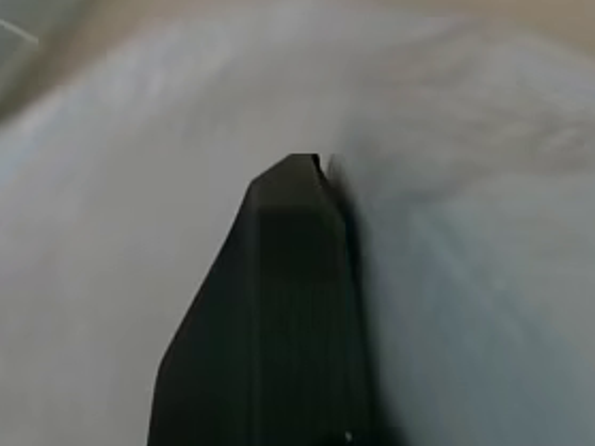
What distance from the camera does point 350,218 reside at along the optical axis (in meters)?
0.081

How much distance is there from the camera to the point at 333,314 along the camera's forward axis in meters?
0.069

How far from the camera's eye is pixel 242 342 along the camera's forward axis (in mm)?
67

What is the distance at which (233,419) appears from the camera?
0.062m

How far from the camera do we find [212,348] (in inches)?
2.71

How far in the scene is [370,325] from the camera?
0.069 m

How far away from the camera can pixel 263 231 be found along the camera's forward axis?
0.077 metres
